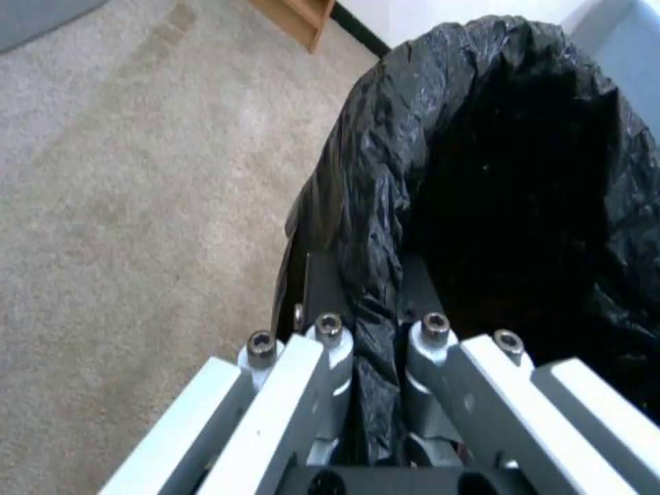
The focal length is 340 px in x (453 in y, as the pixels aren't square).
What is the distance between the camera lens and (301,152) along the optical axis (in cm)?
70.2

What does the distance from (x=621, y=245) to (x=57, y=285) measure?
0.47m

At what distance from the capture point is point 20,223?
1.151ft

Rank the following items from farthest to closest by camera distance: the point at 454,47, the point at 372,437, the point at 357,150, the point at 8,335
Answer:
the point at 8,335
the point at 454,47
the point at 357,150
the point at 372,437

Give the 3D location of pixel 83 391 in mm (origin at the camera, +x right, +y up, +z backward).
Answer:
(-233, -102, -312)

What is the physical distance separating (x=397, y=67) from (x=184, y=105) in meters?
0.54

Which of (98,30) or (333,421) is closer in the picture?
(333,421)

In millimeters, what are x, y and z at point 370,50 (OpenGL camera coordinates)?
(149, 553, -1261)

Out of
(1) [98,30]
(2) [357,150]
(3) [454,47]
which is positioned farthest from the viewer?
(1) [98,30]

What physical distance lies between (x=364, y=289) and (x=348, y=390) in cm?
2.2

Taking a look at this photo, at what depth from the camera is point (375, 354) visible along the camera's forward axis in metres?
0.09

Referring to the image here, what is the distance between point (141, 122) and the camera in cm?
50.6

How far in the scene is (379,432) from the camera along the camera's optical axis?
0.09 metres

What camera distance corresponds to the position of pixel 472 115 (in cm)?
16.3

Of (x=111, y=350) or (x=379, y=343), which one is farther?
(x=111, y=350)

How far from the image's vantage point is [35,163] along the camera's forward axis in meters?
0.39

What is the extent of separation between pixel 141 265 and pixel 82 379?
0.379 ft

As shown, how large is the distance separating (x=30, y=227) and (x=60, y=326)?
9.6 cm

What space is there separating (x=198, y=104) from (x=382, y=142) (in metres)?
0.57

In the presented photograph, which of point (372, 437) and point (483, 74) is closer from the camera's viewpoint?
point (372, 437)

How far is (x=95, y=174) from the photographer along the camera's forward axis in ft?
1.39

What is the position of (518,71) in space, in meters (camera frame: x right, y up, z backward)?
(0.088, 0.061, -0.157)

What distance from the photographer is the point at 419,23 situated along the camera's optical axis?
1217 mm
